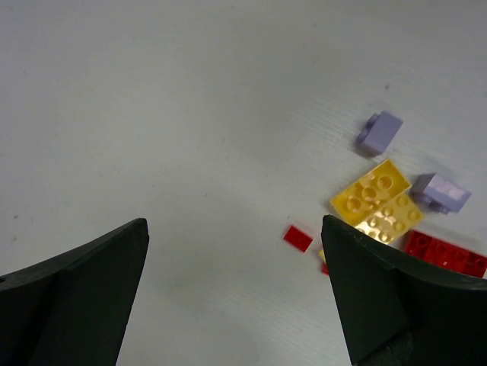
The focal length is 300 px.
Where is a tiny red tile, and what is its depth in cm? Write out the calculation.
Position in the image: (294, 236)
Endpoints: (286, 231), (309, 246)
Apparent span = √((309 - 286)² + (246 - 231)²) = 27 px
Real span ≈ 2.5 cm
Distance = focal length × real span / apparent span = 300 × 2.5 / 27 = 27.8 cm
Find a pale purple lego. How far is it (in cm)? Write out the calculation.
Position in the image: (383, 126)
Endpoints: (366, 152), (390, 114)
Apparent span = √((390 - 366)² + (152 - 114)²) = 45 px
Real span ≈ 3.7 cm
Distance = focal length × real span / apparent span = 300 × 3.7 / 45 = 24.7 cm
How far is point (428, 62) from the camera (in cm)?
27.1
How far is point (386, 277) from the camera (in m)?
0.081
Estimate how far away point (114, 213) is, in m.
0.331
